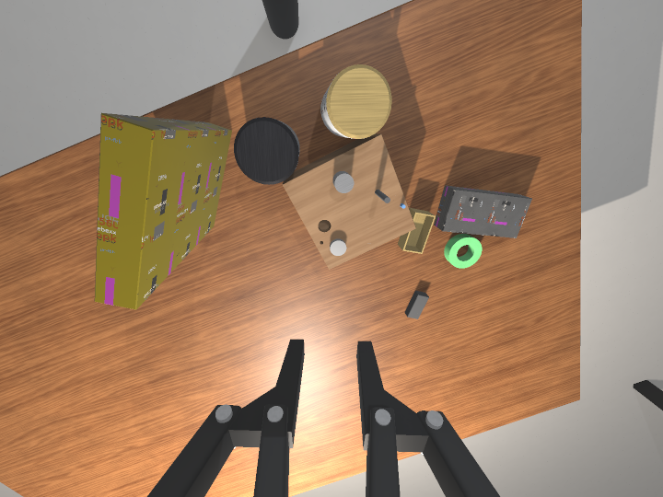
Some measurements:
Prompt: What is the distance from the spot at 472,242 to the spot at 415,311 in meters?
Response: 0.166 metres

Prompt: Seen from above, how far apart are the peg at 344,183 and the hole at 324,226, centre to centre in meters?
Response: 0.068 metres

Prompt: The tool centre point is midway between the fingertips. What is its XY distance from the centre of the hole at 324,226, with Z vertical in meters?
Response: 0.048 metres

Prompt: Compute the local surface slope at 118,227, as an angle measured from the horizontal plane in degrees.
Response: 0 deg

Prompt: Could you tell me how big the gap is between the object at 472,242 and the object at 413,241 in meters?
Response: 0.054 metres

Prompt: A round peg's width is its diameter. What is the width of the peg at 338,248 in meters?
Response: 0.024 metres

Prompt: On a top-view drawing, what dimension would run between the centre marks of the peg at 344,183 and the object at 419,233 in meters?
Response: 0.167 metres

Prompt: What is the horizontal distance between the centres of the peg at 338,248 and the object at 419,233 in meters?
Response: 0.141 metres

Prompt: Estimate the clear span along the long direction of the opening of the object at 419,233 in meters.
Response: 0.064 metres

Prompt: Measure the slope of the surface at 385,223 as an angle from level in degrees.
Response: 0 deg

